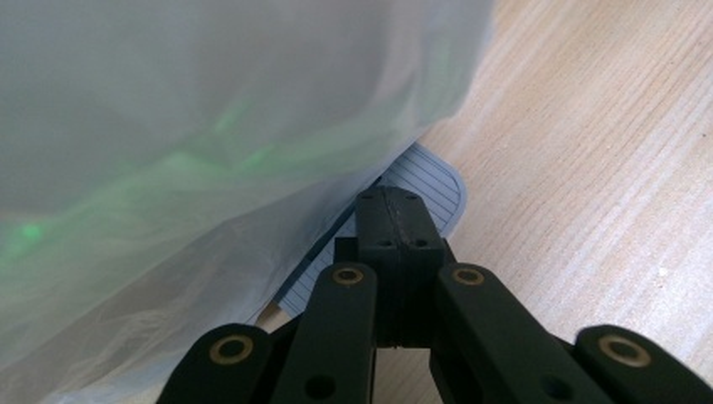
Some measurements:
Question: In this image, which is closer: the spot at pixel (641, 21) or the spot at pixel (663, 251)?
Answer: spot at pixel (663, 251)

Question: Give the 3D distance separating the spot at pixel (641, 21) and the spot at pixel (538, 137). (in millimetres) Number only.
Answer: 59

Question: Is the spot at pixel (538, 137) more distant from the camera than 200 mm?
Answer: no

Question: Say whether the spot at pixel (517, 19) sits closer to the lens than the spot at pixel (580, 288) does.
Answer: no

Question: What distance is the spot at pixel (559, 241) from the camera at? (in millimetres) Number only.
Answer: 110

